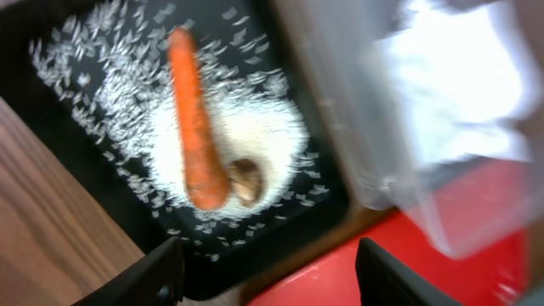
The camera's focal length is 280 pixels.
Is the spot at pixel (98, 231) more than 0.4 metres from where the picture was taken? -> no
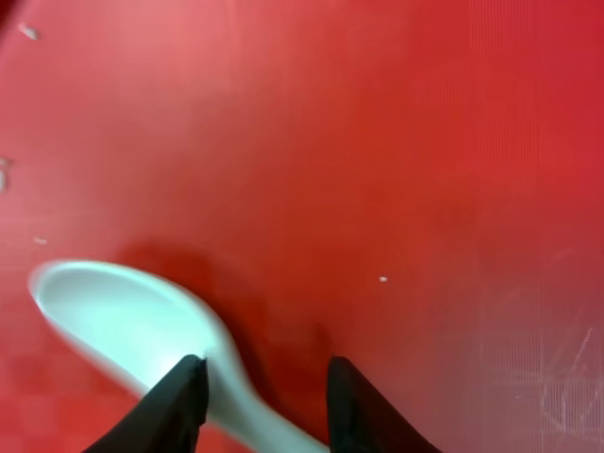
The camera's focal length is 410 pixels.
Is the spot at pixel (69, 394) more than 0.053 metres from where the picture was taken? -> yes
